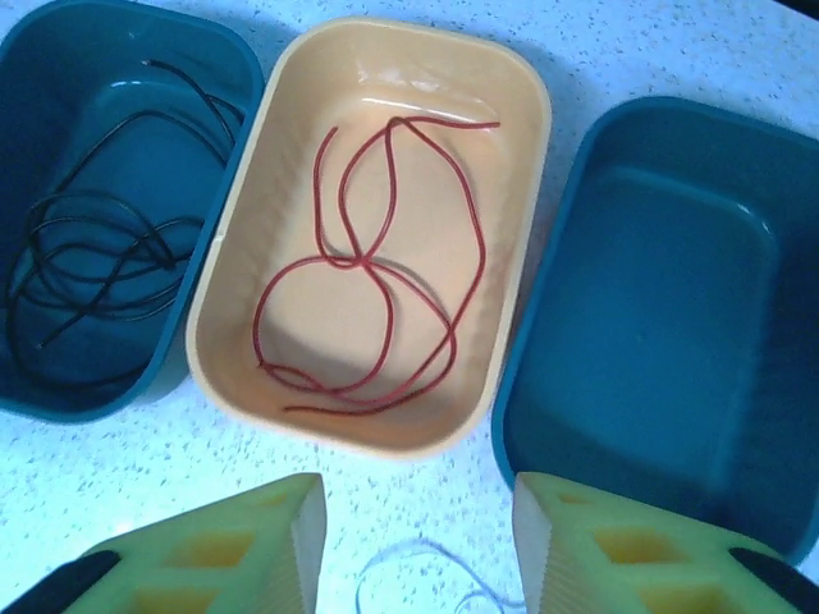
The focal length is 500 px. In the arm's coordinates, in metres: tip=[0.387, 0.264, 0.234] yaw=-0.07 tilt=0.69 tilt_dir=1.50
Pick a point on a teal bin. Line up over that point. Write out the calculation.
Teal bin: at (183, 114)
Going straight down, the gripper lands at: (417, 457)
Gap right in the picture ≈ -0.165 m
Gap up in the picture ≈ 0.232 m
Picture right, in the arm's axes = (cos(yaw), sin(yaw)) = (cos(-0.07), sin(-0.07)) = (0.998, -0.070)
Picture up, in the arm's axes = (-sin(yaw), cos(yaw)) = (0.070, 0.998)
Move = gap right · picture right + gap up · picture up = -0.165 · (0.998, -0.070) + 0.232 · (0.070, 0.998) = (-0.148, 0.243) m
Target = tip + move = (0.387, 0.264) + (-0.148, 0.243) = (0.239, 0.507) m
Length of the move = √((-0.148)² + 0.243²) = 0.285 m
Lined up to begin with (within 0.02 m)? 0.285 ≥ 0.02, so no
